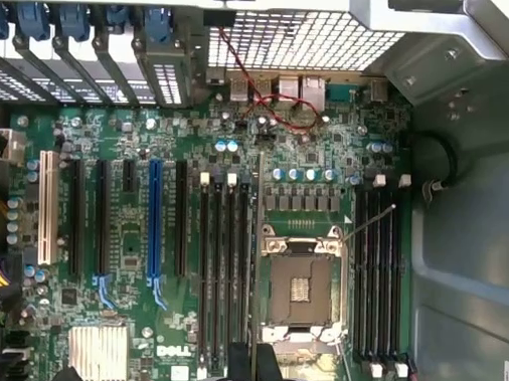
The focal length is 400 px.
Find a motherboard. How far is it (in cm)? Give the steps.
Position in the image: (175, 235)
Opposite edges: (25, 272), (409, 233)
Size in pixels = sqrt((409 - 25)^2 + (272 - 233)^2) = 386 px
Actual size ≈ 30.6 cm
Depth = focal length * actual size / size in pixels = 400 * 30.6 / 386 = 31.7 cm
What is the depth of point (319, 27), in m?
0.216
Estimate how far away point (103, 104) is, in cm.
31.0
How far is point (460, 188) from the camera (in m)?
0.267
